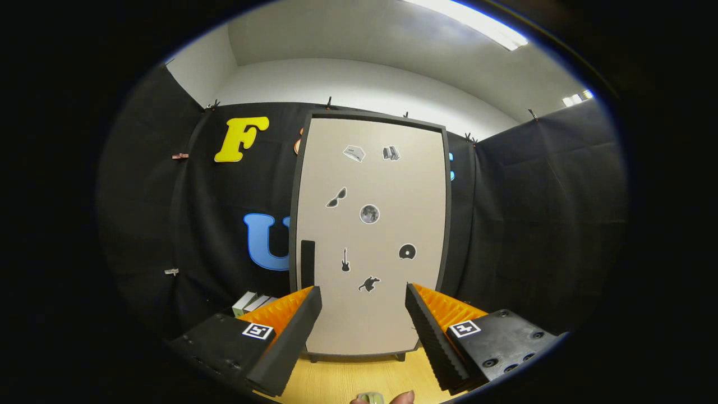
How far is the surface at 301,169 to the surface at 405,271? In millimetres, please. 361
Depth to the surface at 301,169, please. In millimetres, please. 392
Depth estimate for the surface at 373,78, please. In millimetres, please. 1130
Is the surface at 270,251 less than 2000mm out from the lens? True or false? True
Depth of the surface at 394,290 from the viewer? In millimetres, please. 397
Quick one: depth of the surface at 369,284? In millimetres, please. 393
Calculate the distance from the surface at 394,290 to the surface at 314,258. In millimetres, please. 207
